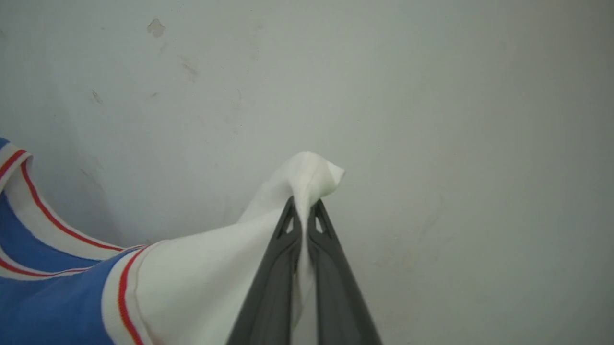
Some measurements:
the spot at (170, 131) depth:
23.8 cm
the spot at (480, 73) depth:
21.6 cm
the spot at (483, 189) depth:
23.9 cm
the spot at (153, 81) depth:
22.8 cm
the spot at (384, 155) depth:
23.5 cm
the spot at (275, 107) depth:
23.0 cm
